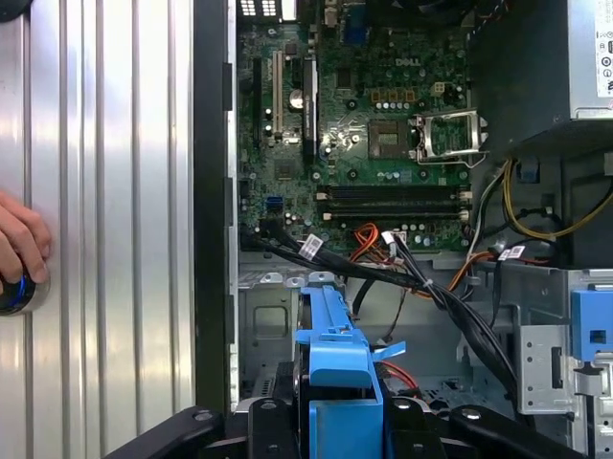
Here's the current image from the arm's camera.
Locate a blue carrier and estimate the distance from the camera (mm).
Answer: (335, 367), 113 mm
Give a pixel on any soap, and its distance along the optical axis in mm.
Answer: no soap in view
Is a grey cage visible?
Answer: yes
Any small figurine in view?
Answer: no
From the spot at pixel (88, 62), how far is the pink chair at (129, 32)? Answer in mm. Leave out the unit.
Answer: no pink chair in this image
